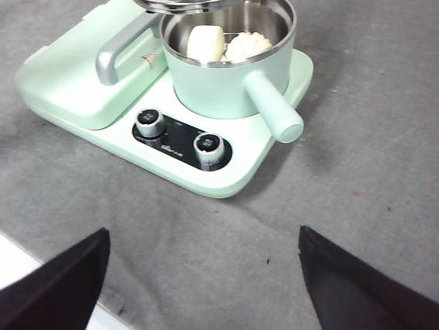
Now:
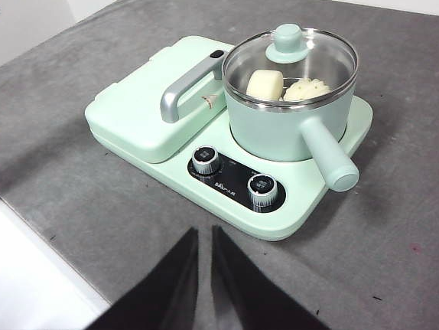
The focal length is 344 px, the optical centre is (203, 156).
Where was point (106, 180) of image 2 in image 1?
[46, 152]
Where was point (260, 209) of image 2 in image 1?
[208, 168]
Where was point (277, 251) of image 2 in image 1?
[227, 208]
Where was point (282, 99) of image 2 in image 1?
[224, 56]
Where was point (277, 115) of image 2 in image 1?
[220, 71]
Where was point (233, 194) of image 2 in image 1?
[180, 155]
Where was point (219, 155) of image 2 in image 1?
[163, 116]
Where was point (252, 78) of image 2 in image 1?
[191, 35]
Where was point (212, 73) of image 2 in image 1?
[150, 30]
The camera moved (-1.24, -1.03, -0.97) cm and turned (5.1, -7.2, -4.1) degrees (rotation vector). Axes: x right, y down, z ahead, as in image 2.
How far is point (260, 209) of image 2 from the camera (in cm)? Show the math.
In image 1: (208, 168)
Lens distortion: small
With the camera's turn undone = (208, 168) rotated by (-5.1, 7.2, 4.1) degrees = (250, 201)
Shift in x = 250 - 260 = -10 px
Pixels from centre = 250 - 203 = 47 px
Depth = (focal length · move right - pixels from centre · move ahead) / shift = (344 · (-1.24) - 47 · (-0.97)) / (-10) = (-426.56 - (-45.59)) / (-10) = -380.97 / (-10) = 38.1 cm
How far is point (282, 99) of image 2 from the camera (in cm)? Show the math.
In image 1: (224, 56)
Lens distortion: small
With the camera's turn undone = (224, 56) rotated by (-5.1, 7.2, 4.1) degrees = (273, 90)
Shift in x = 273 - 282 = -9 px, too small to triangulate
Estimated depth ≈ 43.8 cm
